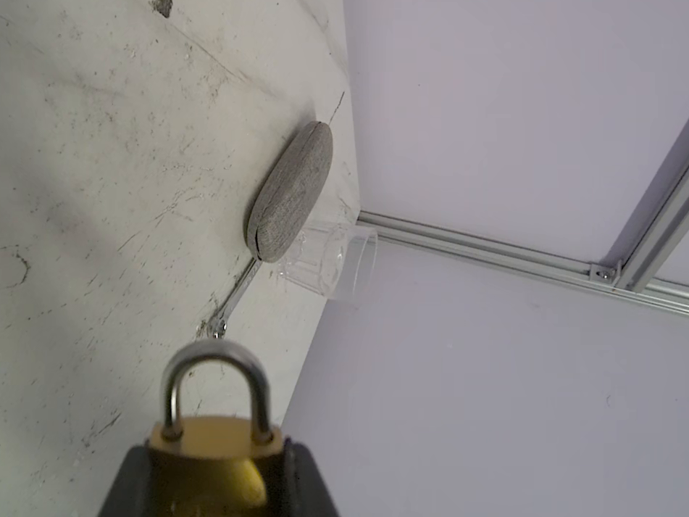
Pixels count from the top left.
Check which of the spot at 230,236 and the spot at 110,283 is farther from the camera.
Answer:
The spot at 230,236.
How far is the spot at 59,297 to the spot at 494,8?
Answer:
About 50.7 centimetres.
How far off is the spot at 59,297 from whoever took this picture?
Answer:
About 23.4 centimetres.
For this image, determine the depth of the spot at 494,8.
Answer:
About 54.3 centimetres.
